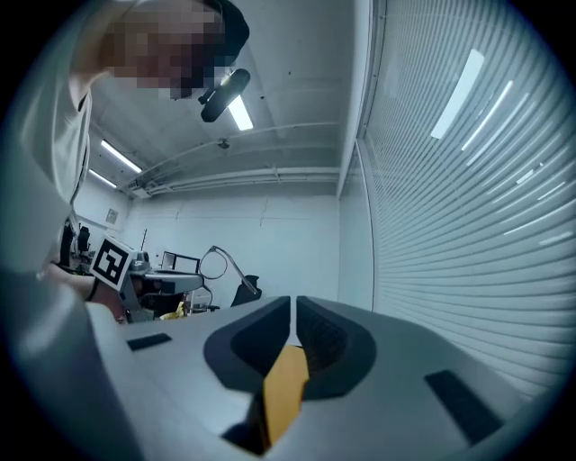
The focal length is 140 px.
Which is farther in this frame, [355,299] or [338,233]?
[338,233]

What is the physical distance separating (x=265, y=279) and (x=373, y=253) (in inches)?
72.16

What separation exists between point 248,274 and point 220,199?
1.89 m

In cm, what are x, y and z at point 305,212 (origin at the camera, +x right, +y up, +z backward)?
(22.4, 28.1, -244.3)

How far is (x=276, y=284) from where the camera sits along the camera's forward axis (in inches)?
81.60

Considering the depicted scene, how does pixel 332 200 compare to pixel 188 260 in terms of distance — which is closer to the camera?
pixel 188 260

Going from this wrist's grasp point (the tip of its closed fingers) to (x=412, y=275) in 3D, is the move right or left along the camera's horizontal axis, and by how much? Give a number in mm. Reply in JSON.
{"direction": "right", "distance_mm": 436}

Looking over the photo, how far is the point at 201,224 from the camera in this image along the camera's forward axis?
2.76 m

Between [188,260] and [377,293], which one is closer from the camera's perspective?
[377,293]

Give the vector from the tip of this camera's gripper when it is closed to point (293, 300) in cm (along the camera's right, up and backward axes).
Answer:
(1.6, -106.8, -182.9)

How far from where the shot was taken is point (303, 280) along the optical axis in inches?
79.33

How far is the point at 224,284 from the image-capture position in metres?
2.21

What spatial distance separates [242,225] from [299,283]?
4.985 feet

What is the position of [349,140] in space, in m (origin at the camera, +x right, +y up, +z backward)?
(0.612, 0.951, -1.261)

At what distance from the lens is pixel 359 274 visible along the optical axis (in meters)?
0.93

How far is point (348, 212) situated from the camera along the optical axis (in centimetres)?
144.7

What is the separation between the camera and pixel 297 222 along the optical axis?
2.40m

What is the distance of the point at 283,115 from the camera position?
201.9 centimetres

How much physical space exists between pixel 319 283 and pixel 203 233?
255.4 cm

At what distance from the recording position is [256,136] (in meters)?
2.38

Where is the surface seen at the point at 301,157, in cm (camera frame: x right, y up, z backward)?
(16.5, 150.2, -269.8)

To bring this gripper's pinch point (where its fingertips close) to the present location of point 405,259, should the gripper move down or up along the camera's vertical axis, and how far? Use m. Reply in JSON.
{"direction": "down", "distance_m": 0.075}

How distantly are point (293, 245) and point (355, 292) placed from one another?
4.535 ft

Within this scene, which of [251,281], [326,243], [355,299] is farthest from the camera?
[326,243]

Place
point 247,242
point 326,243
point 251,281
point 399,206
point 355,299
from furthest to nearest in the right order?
point 247,242
point 326,243
point 251,281
point 355,299
point 399,206

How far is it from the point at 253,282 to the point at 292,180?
1.76m

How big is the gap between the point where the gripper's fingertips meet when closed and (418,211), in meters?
0.54
